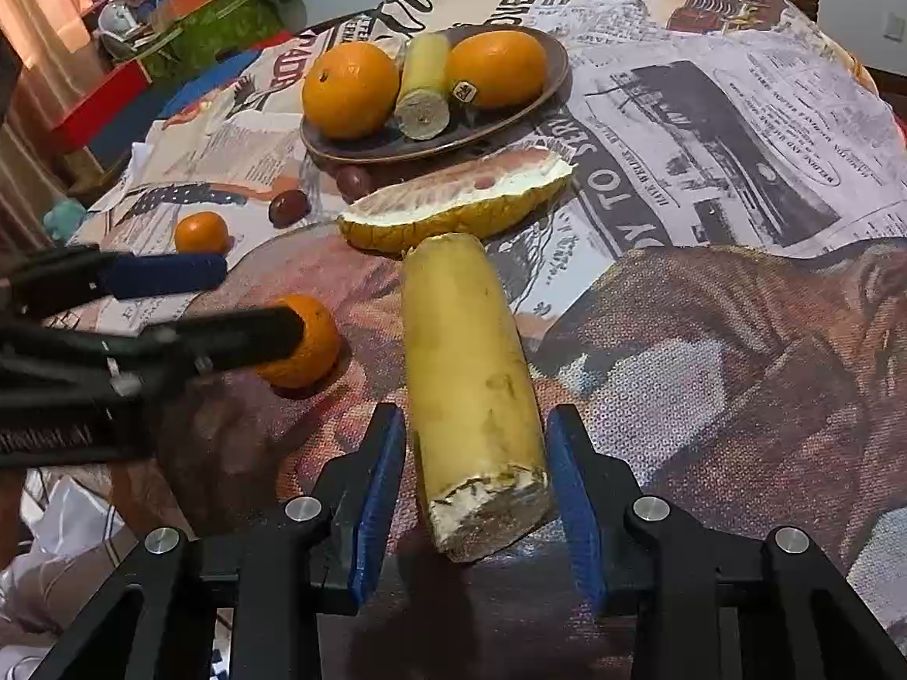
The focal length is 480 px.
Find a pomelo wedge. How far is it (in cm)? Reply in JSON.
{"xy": [463, 200], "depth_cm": 20.5}
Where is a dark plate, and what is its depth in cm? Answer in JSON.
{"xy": [556, 74], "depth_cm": 27.7}
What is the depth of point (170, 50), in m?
1.25
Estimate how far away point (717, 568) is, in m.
0.06
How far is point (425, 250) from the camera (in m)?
0.17
